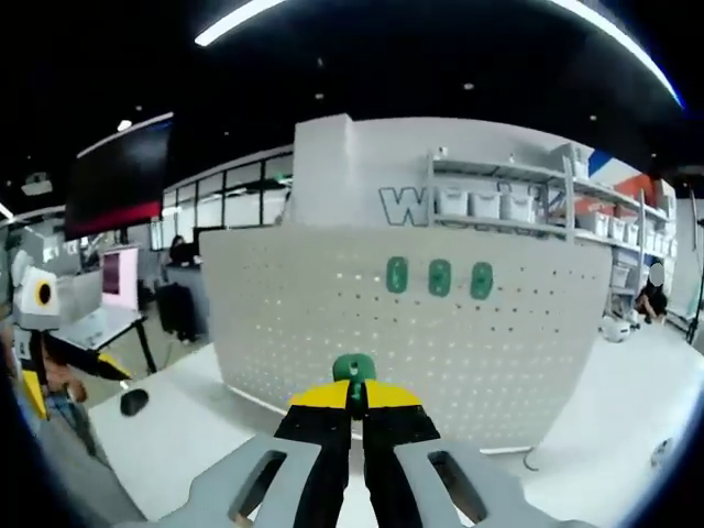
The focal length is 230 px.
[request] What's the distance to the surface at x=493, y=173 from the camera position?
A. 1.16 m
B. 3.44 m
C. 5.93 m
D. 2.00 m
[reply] D
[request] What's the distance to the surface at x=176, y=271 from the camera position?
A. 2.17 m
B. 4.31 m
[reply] A
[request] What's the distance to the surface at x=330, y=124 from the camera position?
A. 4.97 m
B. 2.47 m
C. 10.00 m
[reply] B
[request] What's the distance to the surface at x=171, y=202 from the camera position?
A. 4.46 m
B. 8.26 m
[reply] A
